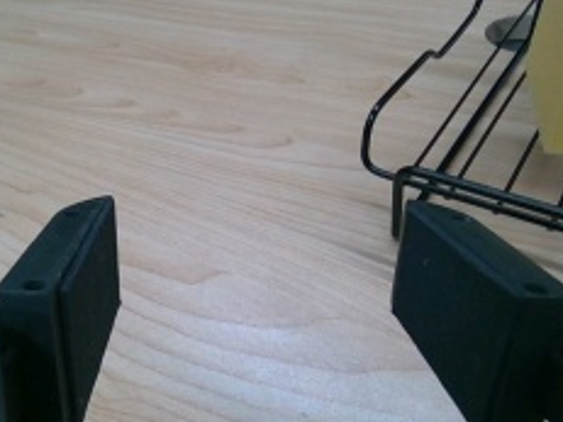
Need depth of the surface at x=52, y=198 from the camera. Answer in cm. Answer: About 28.7 cm.
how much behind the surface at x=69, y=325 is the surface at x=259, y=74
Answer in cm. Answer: Depth difference is 28.6 cm.
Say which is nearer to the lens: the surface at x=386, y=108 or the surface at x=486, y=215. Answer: I'd say the surface at x=486, y=215.
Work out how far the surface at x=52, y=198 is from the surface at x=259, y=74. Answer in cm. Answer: My estimate is 15.8 cm.
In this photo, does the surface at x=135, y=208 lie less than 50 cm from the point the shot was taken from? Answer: Yes.
